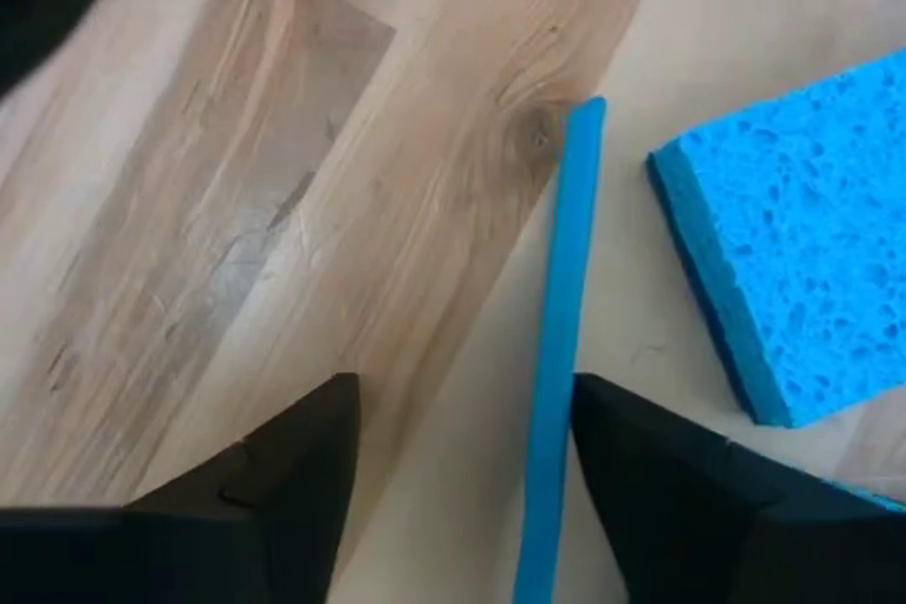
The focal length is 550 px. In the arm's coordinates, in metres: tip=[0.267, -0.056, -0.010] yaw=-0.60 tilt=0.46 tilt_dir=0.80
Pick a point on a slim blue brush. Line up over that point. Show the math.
Slim blue brush: at (557, 336)
Going straight down, the gripper lands at: (468, 401)
Offset right in the picture: about 0.016 m
Offset up in the picture: about 0.012 m
Picture right, in the arm's axes = (cos(yaw), sin(yaw)) = (cos(-0.60), sin(-0.60)) = (0.825, -0.565)
Picture up, in the arm's axes = (-sin(yaw), cos(yaw)) = (0.565, 0.825)
Move = offset right * picture right + offset up * picture up = 0.016 * (0.825, -0.565) + 0.012 * (0.565, 0.825) = (0.020, 0.001) m
Target = tip + move = (0.267, -0.056) + (0.020, 0.001) = (0.287, -0.055) m
Distance to move = sqrt(0.020^2 + 0.001^2) = 0.02002 m
Lined up before the move (within 0.02 m)? 0.02002 >= 0.02, so no
